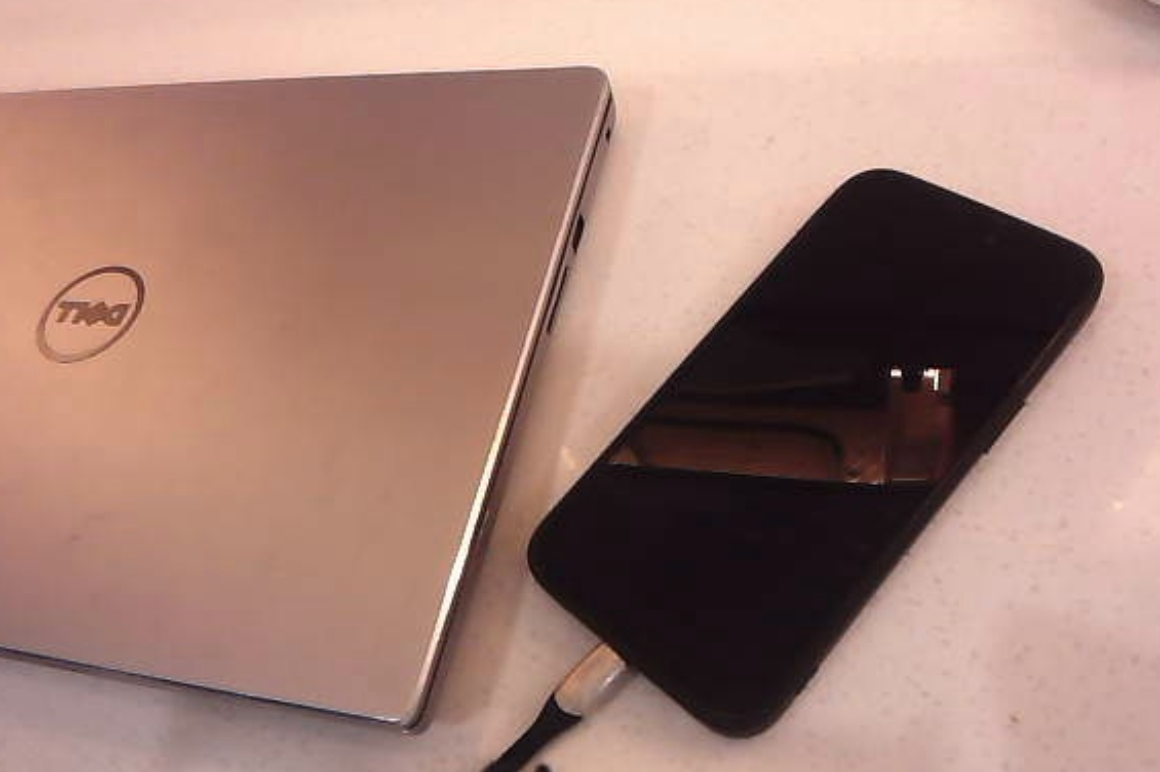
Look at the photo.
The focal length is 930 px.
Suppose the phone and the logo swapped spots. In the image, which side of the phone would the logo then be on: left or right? right
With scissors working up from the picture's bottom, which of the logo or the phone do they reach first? the phone
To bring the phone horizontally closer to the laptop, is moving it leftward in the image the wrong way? no
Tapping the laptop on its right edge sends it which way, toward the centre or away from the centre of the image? away from the centre
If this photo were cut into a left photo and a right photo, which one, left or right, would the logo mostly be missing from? right
